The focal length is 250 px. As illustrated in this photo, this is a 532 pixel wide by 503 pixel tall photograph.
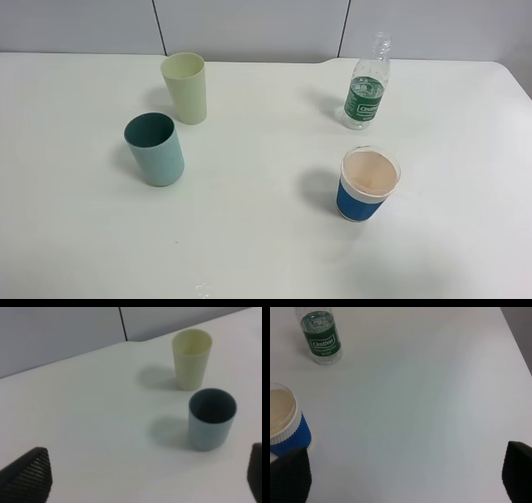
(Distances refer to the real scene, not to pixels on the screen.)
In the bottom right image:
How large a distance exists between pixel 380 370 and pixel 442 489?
23.2 centimetres

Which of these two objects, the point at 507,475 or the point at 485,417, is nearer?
the point at 507,475

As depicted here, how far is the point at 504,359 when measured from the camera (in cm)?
49.4

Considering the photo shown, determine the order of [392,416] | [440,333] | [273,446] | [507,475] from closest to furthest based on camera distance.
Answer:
[507,475], [273,446], [392,416], [440,333]

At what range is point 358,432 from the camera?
0.370 metres

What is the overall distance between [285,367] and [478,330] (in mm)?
396

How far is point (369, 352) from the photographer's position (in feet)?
1.579

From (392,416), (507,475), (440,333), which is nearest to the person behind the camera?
(507,475)

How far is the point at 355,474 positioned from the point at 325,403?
0.429 ft

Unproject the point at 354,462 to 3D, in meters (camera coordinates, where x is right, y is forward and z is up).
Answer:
(-0.064, 0.341, -0.078)

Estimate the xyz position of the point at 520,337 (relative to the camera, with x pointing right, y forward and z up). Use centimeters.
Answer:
(31.4, 66.7, 18.1)

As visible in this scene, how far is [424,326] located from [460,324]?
84mm

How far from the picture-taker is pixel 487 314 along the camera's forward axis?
0.589m

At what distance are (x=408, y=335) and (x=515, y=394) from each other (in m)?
0.238

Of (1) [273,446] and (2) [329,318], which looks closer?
(1) [273,446]

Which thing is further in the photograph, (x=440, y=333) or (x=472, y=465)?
(x=440, y=333)

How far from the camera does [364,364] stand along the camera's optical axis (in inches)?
18.07

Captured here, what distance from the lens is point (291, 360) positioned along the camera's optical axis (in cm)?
45.2

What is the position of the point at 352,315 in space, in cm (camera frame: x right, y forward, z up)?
(-10.8, 55.0, 19.6)

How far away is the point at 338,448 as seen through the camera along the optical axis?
1.155ft

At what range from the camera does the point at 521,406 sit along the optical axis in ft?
1.386

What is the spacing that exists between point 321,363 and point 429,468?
26.8cm

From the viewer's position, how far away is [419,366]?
0.467 m
